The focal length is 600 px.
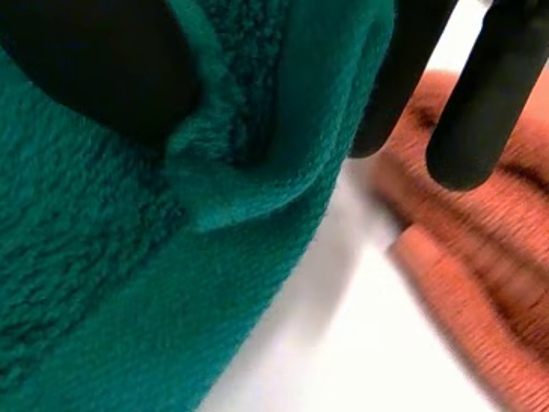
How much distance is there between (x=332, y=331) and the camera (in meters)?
0.182

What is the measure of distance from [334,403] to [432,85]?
0.342 feet

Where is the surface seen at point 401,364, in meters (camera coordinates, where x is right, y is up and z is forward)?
(0.041, -0.050, 0.192)

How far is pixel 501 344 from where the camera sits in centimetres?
19.6

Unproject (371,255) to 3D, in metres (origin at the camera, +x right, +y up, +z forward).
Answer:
(0.034, -0.017, 0.212)

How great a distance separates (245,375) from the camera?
0.157 metres

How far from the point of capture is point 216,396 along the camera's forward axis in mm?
149

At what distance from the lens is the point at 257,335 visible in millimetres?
166

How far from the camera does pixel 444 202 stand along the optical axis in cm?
19.9

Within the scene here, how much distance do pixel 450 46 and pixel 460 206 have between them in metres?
0.231

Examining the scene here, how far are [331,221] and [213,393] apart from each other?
0.266 ft

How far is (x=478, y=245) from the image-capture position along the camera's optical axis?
7.75 inches

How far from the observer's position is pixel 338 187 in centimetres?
22.2

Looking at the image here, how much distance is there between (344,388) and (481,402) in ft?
0.195

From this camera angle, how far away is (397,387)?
0.607ft

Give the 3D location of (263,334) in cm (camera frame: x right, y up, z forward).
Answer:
(-0.3, -3.5, 16.7)
